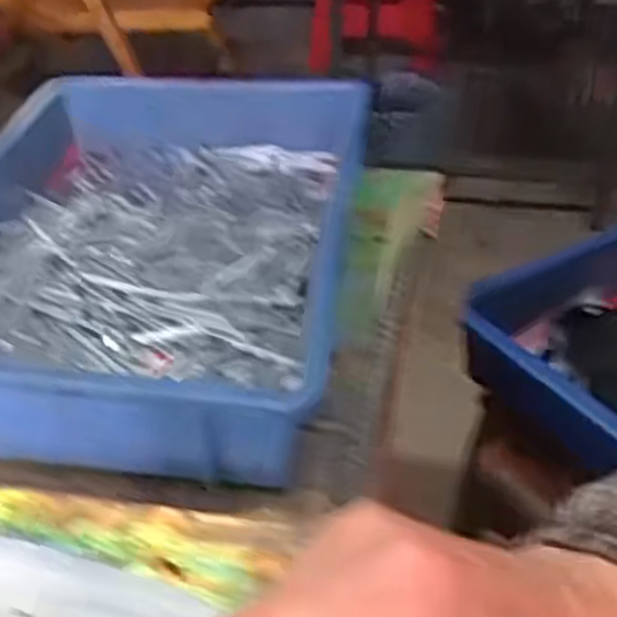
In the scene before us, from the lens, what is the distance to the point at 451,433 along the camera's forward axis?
1.41 meters

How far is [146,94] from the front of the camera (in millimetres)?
831

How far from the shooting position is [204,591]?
1.465ft

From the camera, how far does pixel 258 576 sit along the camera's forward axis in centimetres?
45.3

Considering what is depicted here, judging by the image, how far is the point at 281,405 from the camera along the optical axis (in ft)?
1.45

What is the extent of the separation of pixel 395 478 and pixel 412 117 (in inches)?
39.09

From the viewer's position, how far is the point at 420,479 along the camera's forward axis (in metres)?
1.29

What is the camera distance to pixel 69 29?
88.95 inches

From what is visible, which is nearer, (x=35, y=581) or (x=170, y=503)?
(x=35, y=581)

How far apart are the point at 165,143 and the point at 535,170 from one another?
4.159ft

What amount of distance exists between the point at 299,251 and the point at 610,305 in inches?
12.21

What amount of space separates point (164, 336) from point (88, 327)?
0.183 ft

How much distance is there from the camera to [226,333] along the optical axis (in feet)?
1.93

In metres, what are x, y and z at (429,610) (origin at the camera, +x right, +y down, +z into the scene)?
(0.026, 0.067, 0.205)

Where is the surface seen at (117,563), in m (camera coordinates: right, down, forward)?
(-0.098, 0.131, 0.461)

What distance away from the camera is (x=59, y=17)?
2230 millimetres

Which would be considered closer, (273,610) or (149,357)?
(273,610)

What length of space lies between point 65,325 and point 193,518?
191mm

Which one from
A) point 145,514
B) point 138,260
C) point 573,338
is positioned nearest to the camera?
point 145,514

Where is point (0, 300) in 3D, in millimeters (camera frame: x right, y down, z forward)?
(-217, -5, 624)

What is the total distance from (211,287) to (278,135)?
25.1cm

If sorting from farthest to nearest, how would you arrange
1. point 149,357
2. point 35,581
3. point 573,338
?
point 573,338, point 149,357, point 35,581

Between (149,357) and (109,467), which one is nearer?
(109,467)
